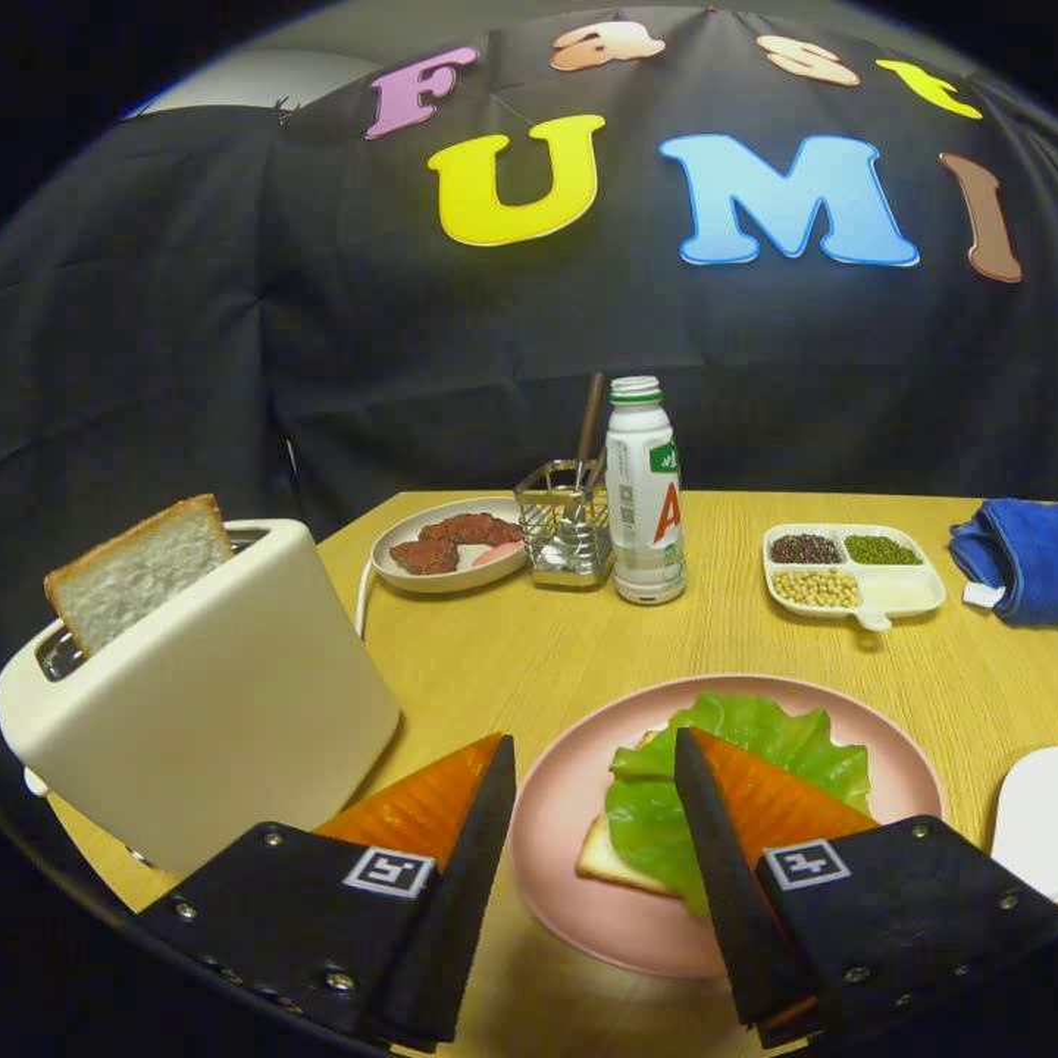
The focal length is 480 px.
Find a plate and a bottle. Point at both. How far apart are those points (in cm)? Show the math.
Plate: at (495, 504), depth ≈ 62.0 cm
Bottle: at (645, 465), depth ≈ 36.0 cm
Offset across the image ≈ 17.0 cm
Depth offset = 62.0 − 36.0 = 26.0 cm
Straight-line distance = √(offset across the image² + depth offset²) = √(17.0² + 26.0²) = 31.1 cm
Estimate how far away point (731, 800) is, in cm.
10.0
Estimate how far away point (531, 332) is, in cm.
69.0
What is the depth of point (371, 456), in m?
0.853
